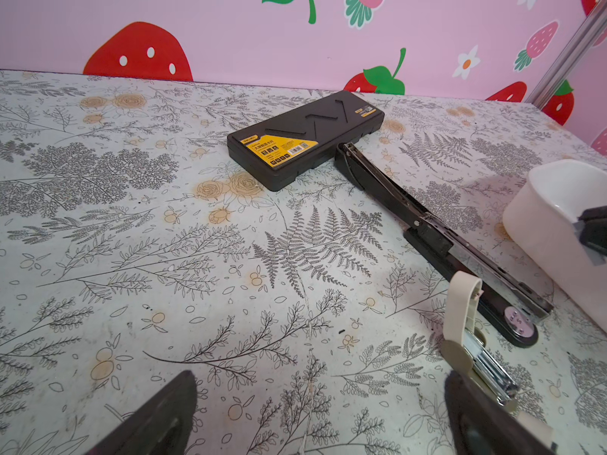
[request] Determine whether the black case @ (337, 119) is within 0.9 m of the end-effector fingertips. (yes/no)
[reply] yes
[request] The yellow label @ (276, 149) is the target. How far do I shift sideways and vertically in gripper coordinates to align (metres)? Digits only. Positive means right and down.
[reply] -0.05, -0.04
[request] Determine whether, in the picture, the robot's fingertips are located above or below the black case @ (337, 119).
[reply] below
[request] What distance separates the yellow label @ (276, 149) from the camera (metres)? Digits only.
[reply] 0.31
